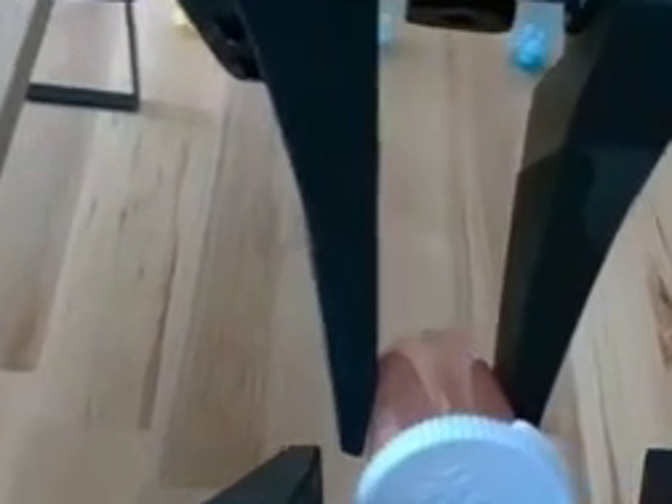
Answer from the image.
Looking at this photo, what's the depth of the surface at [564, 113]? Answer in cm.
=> 14.7
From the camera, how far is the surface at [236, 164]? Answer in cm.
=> 41.8
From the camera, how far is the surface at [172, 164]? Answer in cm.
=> 41.4
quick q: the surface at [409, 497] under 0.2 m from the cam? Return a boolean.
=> True
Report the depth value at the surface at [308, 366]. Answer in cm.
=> 35.6
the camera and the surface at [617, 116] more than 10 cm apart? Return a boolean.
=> True
